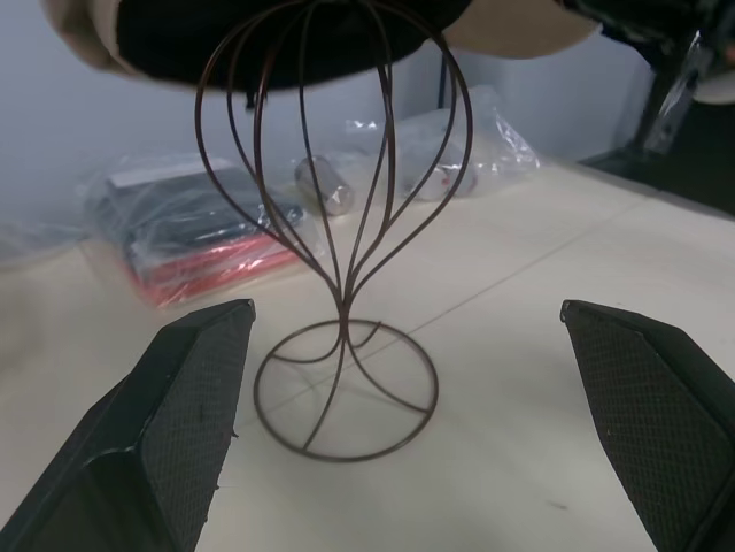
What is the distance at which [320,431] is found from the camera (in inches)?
13.63

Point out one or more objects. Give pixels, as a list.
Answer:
- hat stand (345, 311)

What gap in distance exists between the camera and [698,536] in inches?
2.39

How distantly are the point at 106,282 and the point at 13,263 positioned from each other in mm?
130

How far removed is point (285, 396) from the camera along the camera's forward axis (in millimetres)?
375

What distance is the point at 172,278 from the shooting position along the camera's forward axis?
46.0 cm

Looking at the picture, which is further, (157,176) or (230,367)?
(157,176)

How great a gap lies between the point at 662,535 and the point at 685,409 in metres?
0.020

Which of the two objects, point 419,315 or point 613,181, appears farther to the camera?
point 613,181

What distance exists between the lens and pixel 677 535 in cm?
6.3

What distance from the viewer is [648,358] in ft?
0.235

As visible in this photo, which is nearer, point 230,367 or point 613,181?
point 230,367

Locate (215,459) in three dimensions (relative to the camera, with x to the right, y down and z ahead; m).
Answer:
(-0.026, 0.031, 0.077)

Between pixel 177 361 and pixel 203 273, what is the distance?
433 millimetres

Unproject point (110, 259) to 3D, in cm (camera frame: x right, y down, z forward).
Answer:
(-30.6, -2.3, 53.4)

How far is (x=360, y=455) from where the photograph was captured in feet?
1.076

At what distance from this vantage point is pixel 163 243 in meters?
0.471
